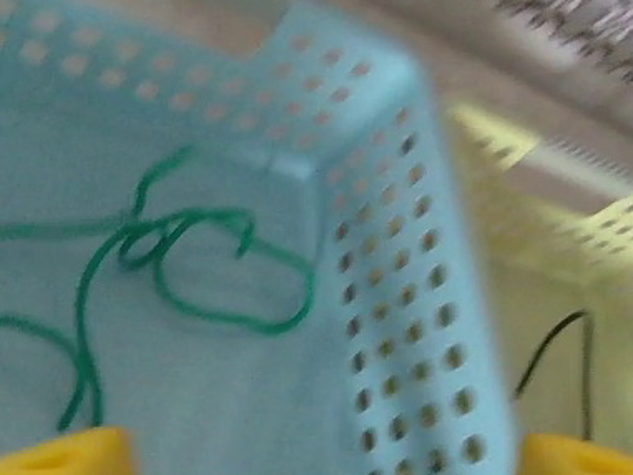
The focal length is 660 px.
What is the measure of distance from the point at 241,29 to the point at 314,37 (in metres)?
0.03

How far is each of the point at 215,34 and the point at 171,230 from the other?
77mm

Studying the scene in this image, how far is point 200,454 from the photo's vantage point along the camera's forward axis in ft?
0.73

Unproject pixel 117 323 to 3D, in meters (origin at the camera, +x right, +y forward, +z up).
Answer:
(-0.069, 0.228, -0.030)

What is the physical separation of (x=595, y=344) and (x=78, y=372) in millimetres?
301

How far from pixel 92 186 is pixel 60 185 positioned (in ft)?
0.04

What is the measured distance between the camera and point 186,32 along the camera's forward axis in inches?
9.52

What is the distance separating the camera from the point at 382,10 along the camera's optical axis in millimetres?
456

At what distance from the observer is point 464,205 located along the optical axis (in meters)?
0.23

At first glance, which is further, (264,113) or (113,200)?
(264,113)

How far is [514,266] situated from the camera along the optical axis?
0.38 m

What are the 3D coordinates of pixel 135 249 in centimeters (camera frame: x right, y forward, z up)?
(-6.8, 24.6, -0.5)

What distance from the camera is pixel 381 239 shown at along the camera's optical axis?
0.26m

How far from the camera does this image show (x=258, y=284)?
27.0 centimetres

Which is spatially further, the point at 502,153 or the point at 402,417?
the point at 502,153

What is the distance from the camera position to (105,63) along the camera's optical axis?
0.25 meters

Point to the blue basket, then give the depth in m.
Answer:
[402, 323], 0.240 m

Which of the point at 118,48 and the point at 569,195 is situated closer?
the point at 118,48
